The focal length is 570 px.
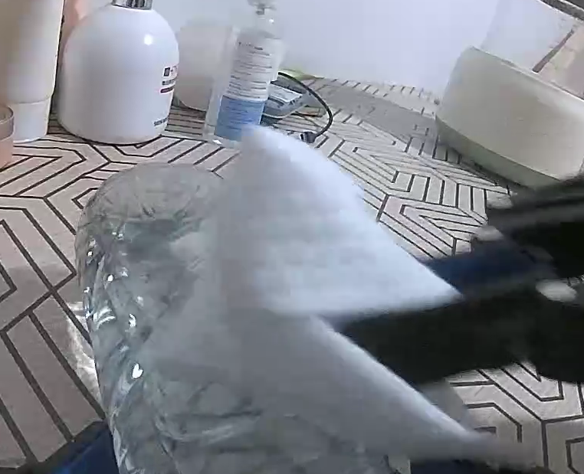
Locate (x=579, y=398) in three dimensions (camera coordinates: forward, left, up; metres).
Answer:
(0.250, -0.142, -0.075)

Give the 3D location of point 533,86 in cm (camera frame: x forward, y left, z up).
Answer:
(50.0, -22.8, 14.8)

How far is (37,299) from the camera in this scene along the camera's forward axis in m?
0.201

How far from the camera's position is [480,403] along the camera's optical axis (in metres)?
0.226

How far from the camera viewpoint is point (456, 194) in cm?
45.4

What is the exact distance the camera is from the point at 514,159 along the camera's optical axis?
520 mm

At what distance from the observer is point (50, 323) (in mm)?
191

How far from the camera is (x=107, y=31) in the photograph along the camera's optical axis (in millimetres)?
328

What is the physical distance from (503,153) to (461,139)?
0.048 m

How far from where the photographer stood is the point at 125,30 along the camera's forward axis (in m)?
0.331

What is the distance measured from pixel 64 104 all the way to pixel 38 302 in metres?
0.196

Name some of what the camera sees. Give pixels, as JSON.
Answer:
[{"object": "clear plastic bottle", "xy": [193, 367]}]

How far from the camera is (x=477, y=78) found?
0.536 metres

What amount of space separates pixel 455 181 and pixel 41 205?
349 mm
